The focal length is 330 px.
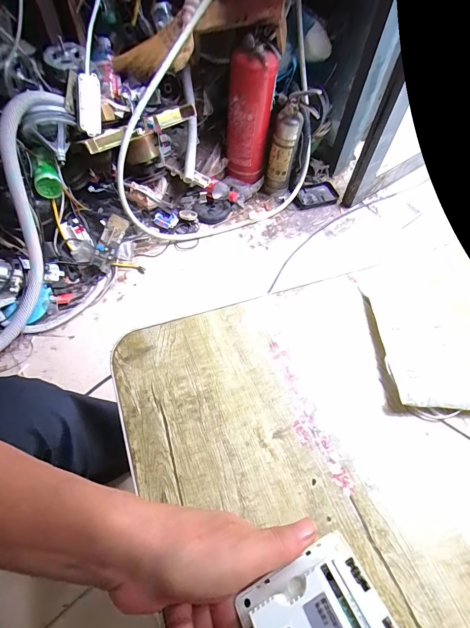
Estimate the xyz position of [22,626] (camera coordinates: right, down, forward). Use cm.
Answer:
(-38.7, 56.9, 59.6)

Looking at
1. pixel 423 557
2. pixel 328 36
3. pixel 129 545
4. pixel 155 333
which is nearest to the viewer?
pixel 129 545

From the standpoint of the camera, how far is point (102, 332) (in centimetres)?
93.2

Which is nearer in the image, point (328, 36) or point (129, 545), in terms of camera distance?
point (129, 545)

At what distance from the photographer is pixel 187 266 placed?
1104mm

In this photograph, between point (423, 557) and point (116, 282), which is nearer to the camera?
point (423, 557)

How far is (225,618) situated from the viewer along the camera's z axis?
0.721ft

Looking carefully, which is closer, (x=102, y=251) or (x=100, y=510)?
(x=100, y=510)

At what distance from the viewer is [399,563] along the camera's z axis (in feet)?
0.949

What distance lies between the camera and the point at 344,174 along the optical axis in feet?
4.521

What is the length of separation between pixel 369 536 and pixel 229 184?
1.130 m

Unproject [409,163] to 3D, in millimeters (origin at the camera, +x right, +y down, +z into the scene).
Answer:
(724, -621, 1352)

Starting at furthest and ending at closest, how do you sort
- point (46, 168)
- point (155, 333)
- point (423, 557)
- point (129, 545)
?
point (46, 168)
point (155, 333)
point (423, 557)
point (129, 545)

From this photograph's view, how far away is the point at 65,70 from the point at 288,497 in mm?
1180

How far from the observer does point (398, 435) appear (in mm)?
356

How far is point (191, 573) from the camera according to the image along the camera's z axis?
18.9 cm

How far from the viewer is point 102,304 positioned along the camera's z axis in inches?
38.28

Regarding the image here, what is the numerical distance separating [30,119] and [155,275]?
19.84 inches

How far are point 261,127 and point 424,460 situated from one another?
1.104 m

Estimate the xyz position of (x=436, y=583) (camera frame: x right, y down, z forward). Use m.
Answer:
(0.175, 0.233, 0.283)

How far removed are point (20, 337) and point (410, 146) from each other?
145.8cm

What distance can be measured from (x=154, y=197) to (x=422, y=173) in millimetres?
1241

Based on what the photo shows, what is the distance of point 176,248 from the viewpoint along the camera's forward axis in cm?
111.3
